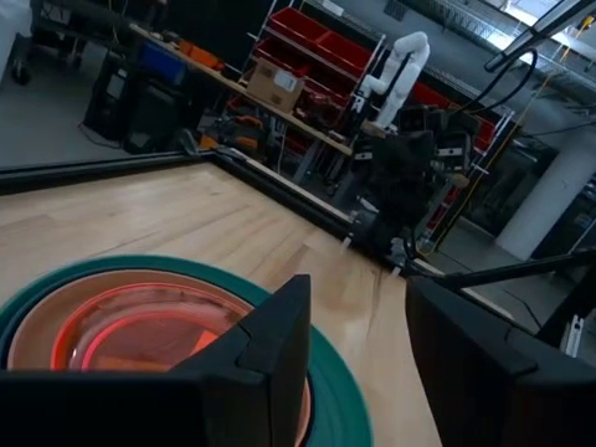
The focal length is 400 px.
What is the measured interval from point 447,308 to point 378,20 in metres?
4.814

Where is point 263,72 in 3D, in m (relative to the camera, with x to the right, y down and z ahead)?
(-0.226, -1.022, 2.753)

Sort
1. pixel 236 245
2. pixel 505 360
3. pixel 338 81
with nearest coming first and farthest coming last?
pixel 505 360, pixel 236 245, pixel 338 81

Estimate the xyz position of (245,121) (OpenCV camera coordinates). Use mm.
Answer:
(-378, -745, 2970)

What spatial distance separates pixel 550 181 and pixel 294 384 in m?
5.020

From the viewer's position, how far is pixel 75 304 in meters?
0.269

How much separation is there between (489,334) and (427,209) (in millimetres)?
693

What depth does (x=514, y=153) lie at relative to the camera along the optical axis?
4.297m

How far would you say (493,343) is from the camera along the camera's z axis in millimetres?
66

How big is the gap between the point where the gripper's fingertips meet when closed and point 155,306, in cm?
24.1

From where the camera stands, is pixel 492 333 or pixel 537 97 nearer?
pixel 492 333

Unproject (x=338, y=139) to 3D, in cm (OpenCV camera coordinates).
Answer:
(30.1, -61.5, 294.9)

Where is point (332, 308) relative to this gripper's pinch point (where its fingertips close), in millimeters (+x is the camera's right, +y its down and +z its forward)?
(26, 89, 406)

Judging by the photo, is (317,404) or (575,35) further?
(575,35)

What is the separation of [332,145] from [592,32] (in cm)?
250.0

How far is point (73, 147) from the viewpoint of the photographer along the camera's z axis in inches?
99.81

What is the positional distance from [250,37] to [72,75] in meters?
1.660

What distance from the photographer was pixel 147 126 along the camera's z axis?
9.190 feet

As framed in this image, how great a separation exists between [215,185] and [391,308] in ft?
1.161

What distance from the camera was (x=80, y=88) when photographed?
11.501 ft

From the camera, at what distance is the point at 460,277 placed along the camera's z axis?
2.464ft

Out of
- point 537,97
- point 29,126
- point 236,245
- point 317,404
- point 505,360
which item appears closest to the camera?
point 505,360

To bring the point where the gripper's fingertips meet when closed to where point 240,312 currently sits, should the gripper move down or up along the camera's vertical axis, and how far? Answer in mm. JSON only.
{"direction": "down", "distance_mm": 55}

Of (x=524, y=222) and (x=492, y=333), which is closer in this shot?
(x=492, y=333)

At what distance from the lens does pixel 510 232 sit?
4.401m

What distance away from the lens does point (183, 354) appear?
0.289 metres

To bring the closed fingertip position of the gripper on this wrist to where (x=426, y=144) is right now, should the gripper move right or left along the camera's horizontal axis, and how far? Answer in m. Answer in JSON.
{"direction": "right", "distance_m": 0.165}
